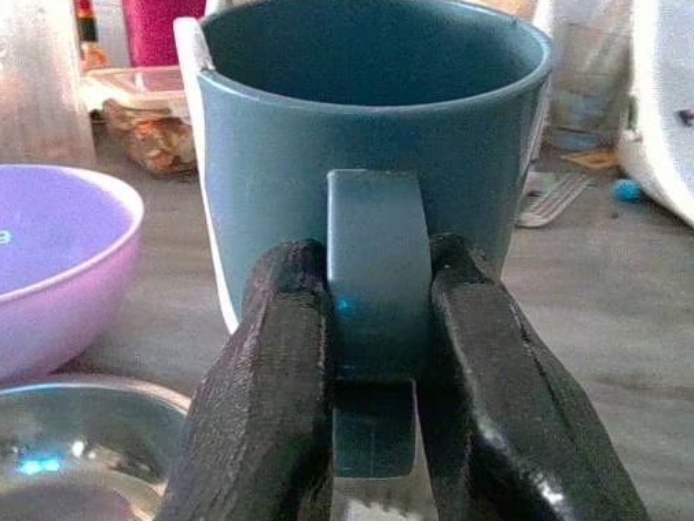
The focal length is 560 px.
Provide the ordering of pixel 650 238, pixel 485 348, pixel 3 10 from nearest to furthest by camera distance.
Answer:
pixel 485 348 → pixel 3 10 → pixel 650 238

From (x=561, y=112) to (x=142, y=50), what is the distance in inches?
16.16

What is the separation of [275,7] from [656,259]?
0.974 feet

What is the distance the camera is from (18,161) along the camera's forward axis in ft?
1.111

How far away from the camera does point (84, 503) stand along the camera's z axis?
15.8cm

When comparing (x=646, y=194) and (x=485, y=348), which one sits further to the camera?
(x=646, y=194)

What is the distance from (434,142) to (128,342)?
195 mm

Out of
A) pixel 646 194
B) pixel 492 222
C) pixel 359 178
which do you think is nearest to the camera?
pixel 359 178

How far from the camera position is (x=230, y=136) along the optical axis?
9.8 centimetres

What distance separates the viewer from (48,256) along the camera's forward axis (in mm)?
244

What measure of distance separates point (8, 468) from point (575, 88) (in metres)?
0.538

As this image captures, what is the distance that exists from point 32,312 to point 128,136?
0.272 metres

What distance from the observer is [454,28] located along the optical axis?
0.146 meters

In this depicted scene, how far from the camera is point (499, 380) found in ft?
0.205

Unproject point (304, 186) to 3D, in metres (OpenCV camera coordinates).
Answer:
(-0.007, -0.013, 0.094)

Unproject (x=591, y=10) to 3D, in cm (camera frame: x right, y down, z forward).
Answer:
(22.3, -22.9, 49.7)

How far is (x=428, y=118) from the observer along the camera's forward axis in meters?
0.085

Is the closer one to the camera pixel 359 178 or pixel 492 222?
pixel 359 178

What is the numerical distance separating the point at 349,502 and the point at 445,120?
131 millimetres

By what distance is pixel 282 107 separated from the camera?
0.283 feet

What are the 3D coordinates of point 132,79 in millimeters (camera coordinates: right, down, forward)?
(-174, -147, 434)

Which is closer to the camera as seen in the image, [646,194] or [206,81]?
[206,81]

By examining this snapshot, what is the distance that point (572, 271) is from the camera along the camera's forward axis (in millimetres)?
325
